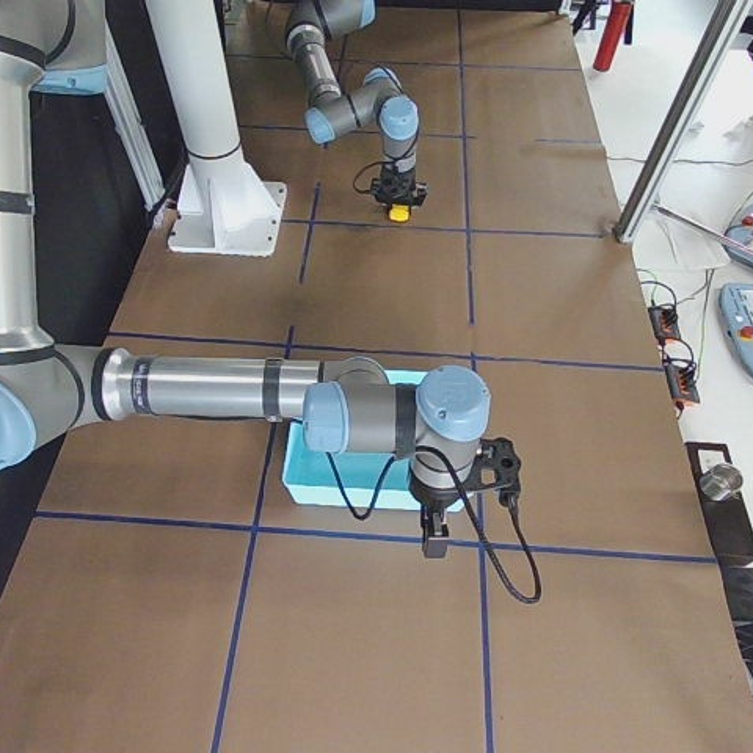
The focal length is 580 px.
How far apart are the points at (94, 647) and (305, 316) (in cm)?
74.0
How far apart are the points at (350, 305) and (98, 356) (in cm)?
68.3
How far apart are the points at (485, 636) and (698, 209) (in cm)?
138.6
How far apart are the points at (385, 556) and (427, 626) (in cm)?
13.1
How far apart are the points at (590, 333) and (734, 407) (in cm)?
36.5
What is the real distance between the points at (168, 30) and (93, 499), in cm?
86.7
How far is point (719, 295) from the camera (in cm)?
145.5
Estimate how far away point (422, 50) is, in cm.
197.5
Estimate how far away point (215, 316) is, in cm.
130.4
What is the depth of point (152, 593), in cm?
96.1
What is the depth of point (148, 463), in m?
1.095
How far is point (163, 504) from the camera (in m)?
1.051
